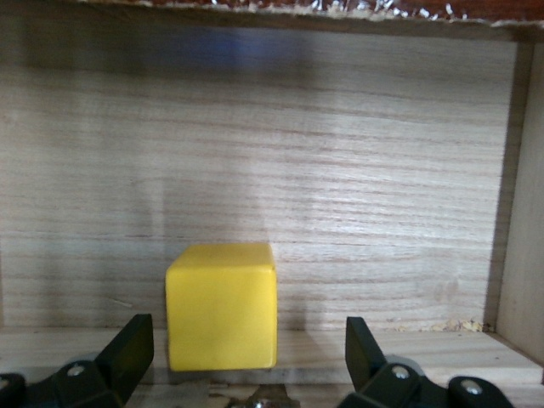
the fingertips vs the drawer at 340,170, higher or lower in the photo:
Lower
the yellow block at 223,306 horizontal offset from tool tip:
Left by 1.2 centimetres
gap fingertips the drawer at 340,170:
9.9 centimetres
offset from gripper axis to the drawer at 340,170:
Right by 5.0 centimetres, then up by 7.6 centimetres
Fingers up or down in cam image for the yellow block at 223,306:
Up
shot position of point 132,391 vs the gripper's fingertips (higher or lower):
Lower
